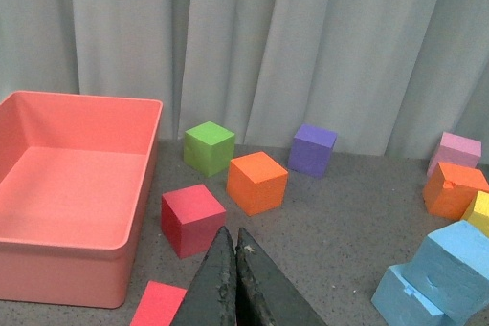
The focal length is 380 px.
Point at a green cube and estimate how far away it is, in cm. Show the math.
Pixel: (208, 141)
Opposite edges: (184, 147), (233, 151)
Span in pixels = sqrt((233 - 184)^2 + (151 - 147)^2) = 49 px
Actual span ≈ 8.4 cm
Depth = focal length * actual span / span in pixels = 380 * 8.4 / 49 = 65.1 cm
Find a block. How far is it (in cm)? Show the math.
Pixel: (256, 180)
Opposite edges: (228, 192), (287, 172)
Span in pixels = sqrt((287 - 228)^2 + (192 - 172)^2) = 62 px
Actual span ≈ 9.4 cm
Depth = focal length * actual span / span in pixels = 380 * 9.4 / 62 = 57.6 cm
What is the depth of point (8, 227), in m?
0.500
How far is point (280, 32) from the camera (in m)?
0.596
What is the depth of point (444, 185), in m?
0.552
